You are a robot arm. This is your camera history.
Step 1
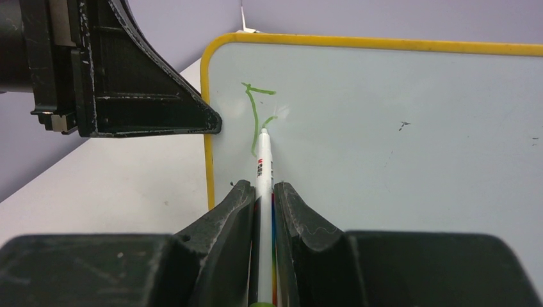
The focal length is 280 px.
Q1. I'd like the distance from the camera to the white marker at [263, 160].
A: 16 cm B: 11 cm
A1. A

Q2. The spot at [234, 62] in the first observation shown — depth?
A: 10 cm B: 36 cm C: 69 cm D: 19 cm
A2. D

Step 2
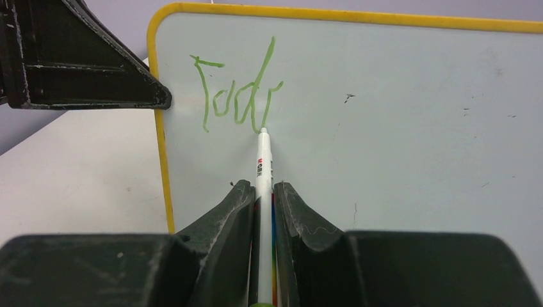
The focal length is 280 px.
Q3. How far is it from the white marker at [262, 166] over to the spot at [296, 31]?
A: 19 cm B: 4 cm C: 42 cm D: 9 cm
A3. D

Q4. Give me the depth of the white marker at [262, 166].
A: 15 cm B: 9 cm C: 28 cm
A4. A

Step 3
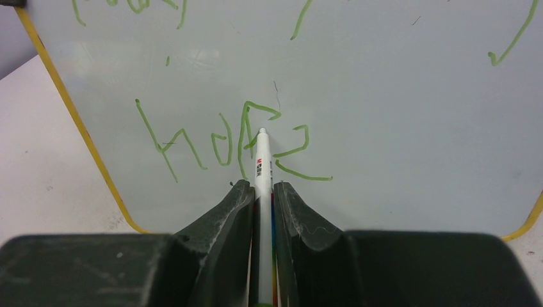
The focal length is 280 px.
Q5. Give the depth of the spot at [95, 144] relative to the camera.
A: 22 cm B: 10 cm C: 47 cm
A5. A

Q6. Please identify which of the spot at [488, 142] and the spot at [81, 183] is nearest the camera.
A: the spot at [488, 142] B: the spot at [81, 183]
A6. A

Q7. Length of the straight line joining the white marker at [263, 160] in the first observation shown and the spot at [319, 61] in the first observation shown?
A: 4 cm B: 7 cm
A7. B

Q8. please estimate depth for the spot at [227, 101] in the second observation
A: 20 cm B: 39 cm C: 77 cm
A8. A

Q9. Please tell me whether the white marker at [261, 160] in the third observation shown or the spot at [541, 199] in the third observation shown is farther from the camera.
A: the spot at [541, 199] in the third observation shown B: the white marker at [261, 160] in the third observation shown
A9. A

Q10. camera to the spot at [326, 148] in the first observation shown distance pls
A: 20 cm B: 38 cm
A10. A

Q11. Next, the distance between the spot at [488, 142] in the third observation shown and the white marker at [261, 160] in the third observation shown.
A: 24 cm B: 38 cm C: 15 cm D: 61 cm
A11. C

